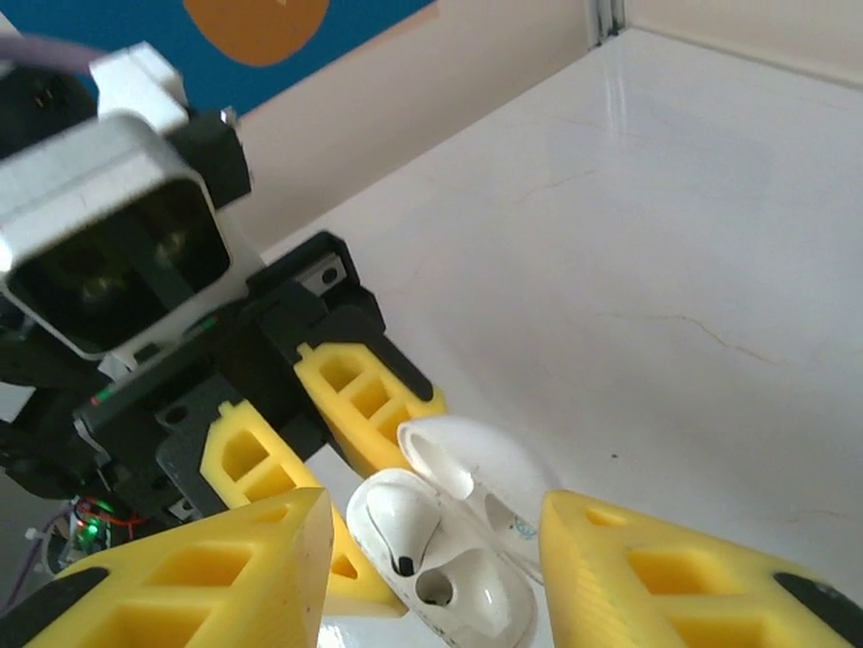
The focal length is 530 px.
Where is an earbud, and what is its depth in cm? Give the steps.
Position in the image: (402, 516)
Opposite edges: (390, 484), (423, 555)
Apparent span = sqrt((423 - 390)^2 + (555 - 484)^2) = 78 px
True span: about 1.6 cm
Distance from the camera = focal length * true span / apparent span = 530 * 1.6 / 78 = 10.9 cm
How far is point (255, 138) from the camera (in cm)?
64.7
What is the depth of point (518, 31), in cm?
72.1
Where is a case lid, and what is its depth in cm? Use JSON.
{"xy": [475, 462], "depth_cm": 11.0}
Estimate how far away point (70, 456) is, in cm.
40.0
